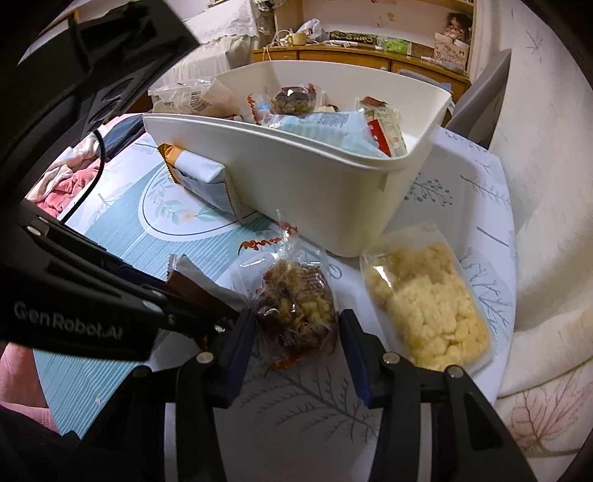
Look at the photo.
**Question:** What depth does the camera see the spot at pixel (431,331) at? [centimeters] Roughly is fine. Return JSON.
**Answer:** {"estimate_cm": 10}

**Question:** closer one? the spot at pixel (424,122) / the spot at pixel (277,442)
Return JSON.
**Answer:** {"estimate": "spot at pixel (277,442)"}

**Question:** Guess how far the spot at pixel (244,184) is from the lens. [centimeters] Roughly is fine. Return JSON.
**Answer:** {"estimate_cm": 16}

